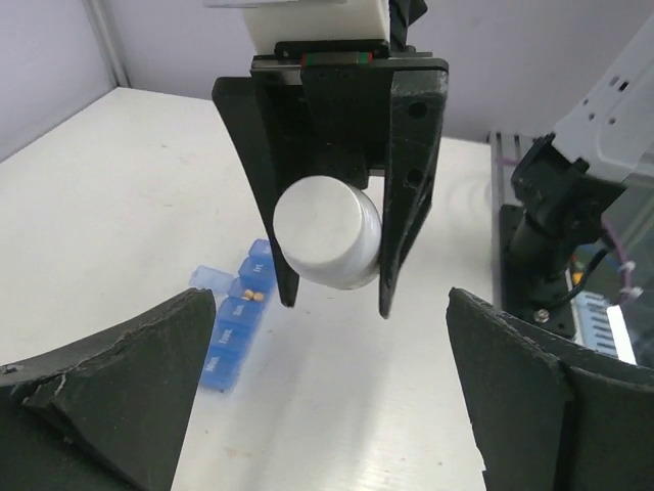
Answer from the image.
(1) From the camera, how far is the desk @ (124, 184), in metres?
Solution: 0.555 m
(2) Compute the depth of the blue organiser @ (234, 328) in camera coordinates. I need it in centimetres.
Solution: 37.0 cm
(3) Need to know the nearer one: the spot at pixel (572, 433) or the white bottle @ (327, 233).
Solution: the spot at pixel (572, 433)
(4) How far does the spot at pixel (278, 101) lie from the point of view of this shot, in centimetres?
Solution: 18.9 cm
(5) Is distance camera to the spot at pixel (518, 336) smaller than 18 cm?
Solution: yes
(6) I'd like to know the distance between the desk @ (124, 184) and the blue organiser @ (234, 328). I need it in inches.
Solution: 12.4 in
